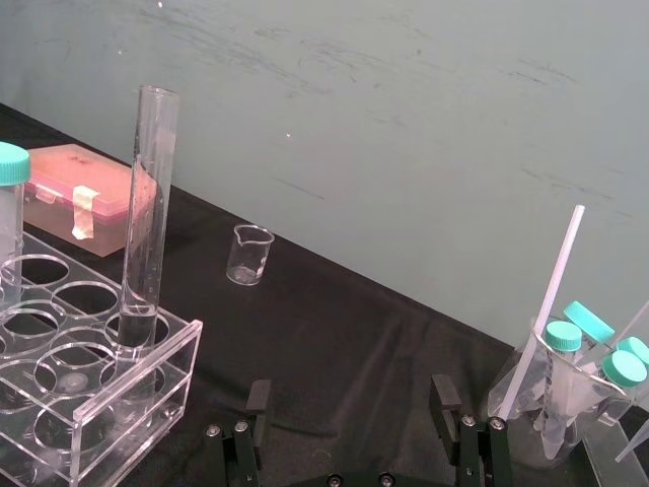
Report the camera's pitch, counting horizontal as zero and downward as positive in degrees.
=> 25
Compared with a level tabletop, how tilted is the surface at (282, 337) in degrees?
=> 0
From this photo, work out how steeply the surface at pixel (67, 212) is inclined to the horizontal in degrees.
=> 87
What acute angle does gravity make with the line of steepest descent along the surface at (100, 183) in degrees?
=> 89
